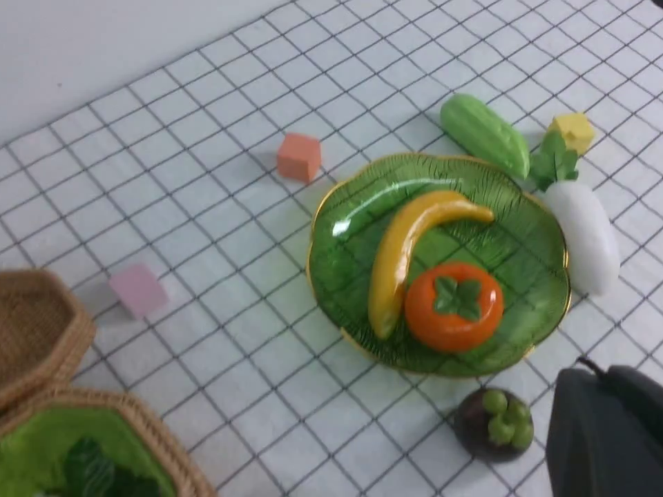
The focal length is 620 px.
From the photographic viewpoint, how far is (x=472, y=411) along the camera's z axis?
49.7cm

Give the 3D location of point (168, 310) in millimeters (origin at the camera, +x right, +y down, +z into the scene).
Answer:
(-156, 59, 603)

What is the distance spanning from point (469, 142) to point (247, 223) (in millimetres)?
251

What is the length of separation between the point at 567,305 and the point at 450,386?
0.424 ft

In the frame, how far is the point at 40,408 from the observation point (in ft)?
1.404

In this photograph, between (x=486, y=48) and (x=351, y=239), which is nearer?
(x=351, y=239)

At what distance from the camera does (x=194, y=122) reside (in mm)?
732

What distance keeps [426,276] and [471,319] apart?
5.6 cm

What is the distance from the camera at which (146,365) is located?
573 mm

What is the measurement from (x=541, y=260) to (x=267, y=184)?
29.8 cm

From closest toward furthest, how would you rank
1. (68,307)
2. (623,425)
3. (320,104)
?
(623,425)
(68,307)
(320,104)

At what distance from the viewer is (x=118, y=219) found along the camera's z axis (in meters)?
0.658

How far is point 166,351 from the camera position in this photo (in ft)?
1.905

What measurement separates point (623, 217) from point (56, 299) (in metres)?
0.573

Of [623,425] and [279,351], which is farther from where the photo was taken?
[279,351]

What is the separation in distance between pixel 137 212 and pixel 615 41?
2.122ft

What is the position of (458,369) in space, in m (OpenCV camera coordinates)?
(0.110, 0.106, 0.539)

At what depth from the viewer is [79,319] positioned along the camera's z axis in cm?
51.5

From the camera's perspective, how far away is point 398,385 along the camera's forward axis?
565mm

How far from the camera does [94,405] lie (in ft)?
1.408

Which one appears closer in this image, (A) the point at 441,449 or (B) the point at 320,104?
(A) the point at 441,449

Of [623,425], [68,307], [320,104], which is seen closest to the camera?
[623,425]

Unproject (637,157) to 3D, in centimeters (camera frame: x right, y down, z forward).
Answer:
(35.5, -10.6, 71.7)
